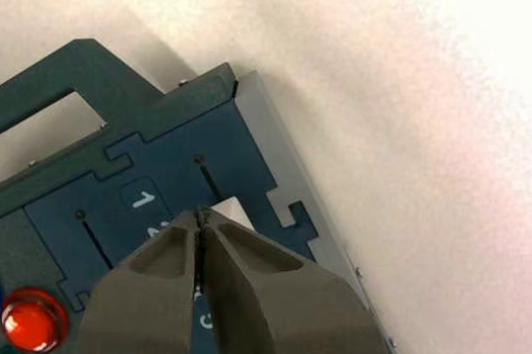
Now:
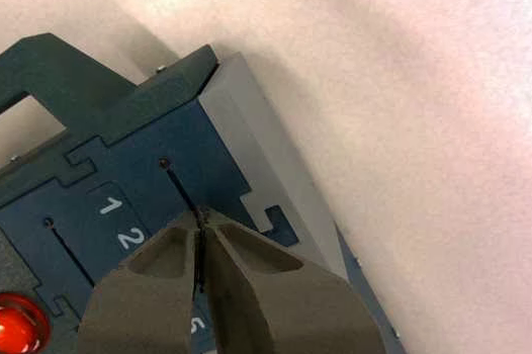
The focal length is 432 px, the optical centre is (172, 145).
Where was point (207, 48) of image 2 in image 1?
[227, 65]
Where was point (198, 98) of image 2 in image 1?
[234, 100]
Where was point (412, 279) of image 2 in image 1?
[406, 292]
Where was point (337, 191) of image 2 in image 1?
[338, 205]
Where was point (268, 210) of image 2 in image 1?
[291, 206]
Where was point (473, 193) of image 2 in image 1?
[462, 210]
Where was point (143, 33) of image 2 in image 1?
[164, 51]
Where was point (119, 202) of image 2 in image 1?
[152, 196]
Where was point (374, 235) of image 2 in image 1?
[372, 248]
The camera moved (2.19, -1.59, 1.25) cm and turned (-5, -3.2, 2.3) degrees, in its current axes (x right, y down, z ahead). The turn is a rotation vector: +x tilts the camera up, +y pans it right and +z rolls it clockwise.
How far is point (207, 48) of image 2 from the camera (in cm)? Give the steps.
In image 1: (227, 65)
Lens distortion: small
Without the rotation = (227, 65) rotated by (5, 3.2, -2.3) degrees = (249, 22)
Parallax in x = 249 - 207 = 42 px
Pixels from centre = 249 - 172 = 77 px
Depth = (focal length * move right - pixels from centre * move ahead) / parallax = (432 * 2.19 - 77 * 1.25) / 42 = (946.08 - 96.25) / 42 = 849.83 / 42 = 20.2 cm
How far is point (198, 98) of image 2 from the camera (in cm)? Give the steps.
In image 1: (234, 100)
Lens distortion: small
Without the rotation = (234, 100) rotated by (5, 3.2, -2.3) degrees = (257, 58)
Parallax in x = 257 - 198 = 59 px
Pixels from centre = 257 - 172 = 85 px
Depth = (focal length * move right - pixels from centre * move ahead) / parallax = (432 * 2.19 - 85 * 1.25) / 59 = (946.08 - 106.25) / 59 = 839.83 / 59 = 14.2 cm
